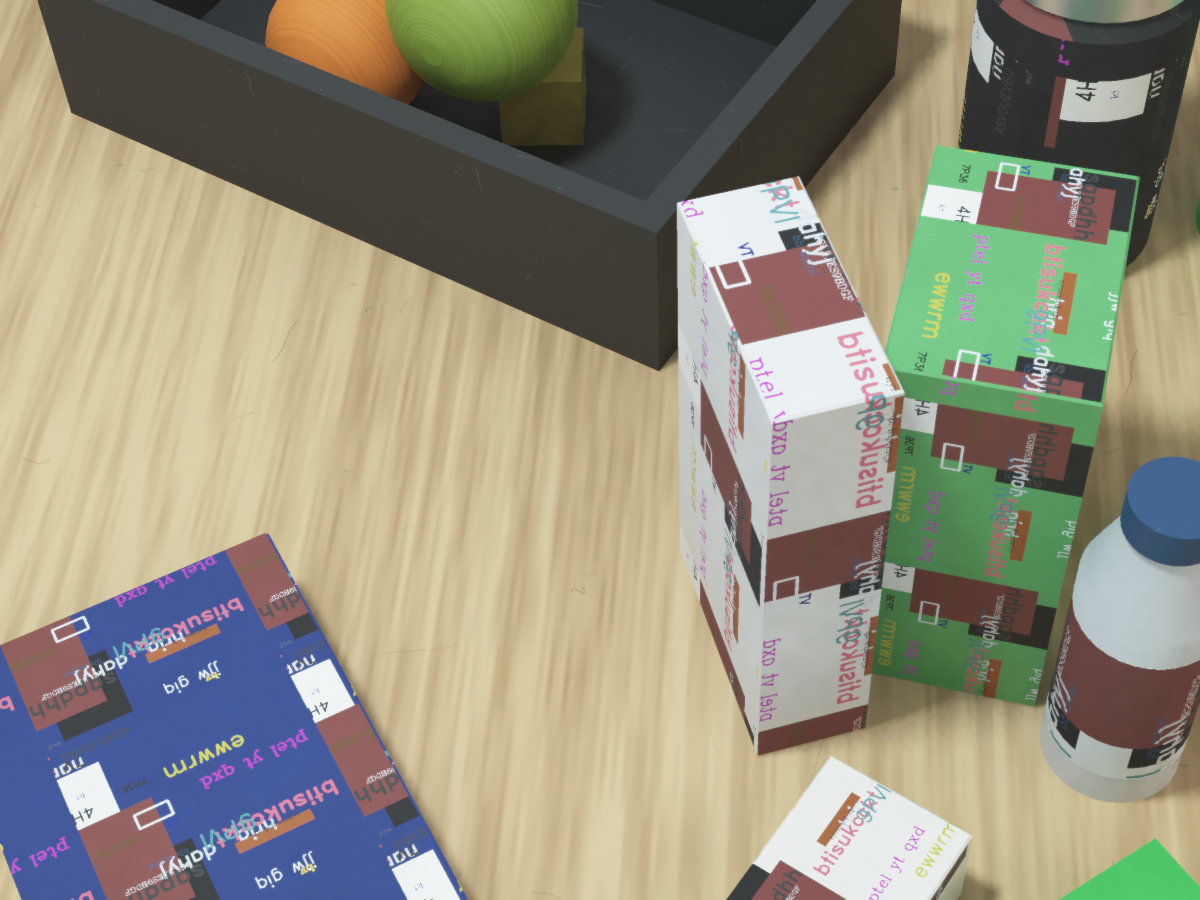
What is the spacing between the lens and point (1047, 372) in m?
0.60

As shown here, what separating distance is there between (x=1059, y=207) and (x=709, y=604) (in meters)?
0.18

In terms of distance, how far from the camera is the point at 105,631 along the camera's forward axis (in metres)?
0.71

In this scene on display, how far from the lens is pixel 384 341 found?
32.77 inches

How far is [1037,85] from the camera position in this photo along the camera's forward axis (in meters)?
0.76

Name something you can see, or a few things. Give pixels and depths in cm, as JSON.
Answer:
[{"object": "box", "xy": [782, 459], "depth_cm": 58.6}]

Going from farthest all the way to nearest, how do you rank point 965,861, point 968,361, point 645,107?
point 645,107 → point 965,861 → point 968,361

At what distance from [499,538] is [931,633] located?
0.17m

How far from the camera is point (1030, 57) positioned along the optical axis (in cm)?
75.3

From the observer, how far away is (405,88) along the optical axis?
876mm

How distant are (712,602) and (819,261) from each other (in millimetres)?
157

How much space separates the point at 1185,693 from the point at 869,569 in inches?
4.11

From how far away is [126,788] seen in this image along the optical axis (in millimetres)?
667

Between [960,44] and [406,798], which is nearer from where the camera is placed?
[406,798]

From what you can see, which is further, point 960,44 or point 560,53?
point 960,44

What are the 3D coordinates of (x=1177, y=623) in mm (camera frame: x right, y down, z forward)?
(168, 51, 616)

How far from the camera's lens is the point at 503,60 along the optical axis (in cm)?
81.8

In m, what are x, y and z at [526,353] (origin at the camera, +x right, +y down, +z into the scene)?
(-0.029, -0.038, 0.826)
